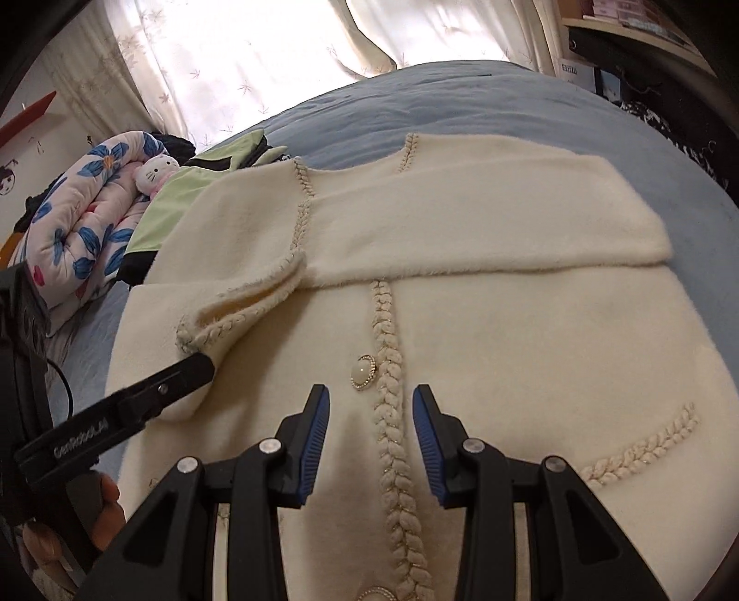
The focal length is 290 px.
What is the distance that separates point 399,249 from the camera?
8.85 inches

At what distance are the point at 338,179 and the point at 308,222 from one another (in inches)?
3.81

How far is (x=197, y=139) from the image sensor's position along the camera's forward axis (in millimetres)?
925

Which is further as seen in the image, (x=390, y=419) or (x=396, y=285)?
(x=396, y=285)

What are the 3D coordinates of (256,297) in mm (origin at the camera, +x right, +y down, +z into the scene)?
(-85, -16, 197)

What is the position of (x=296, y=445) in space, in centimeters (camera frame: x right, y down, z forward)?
(-2.4, 4.0, 8.1)

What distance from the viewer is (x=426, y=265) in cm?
20.6

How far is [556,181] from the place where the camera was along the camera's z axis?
22.1 cm

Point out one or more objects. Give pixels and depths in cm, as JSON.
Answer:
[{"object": "blue bed", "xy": [461, 92], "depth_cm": 46.9}, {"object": "fluffy cream braided-trim cardigan", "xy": [508, 323], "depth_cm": 15.9}]

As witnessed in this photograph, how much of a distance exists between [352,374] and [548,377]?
115mm

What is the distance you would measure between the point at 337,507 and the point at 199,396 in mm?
130

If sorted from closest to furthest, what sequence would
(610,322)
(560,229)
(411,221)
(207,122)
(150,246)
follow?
(610,322) → (560,229) → (411,221) → (150,246) → (207,122)

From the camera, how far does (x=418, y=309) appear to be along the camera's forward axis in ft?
0.61

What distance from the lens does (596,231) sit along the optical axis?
172 mm

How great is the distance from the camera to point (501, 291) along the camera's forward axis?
17.4 centimetres

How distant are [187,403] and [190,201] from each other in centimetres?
37.1

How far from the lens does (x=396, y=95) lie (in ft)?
1.79

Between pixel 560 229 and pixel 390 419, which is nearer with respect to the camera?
pixel 390 419
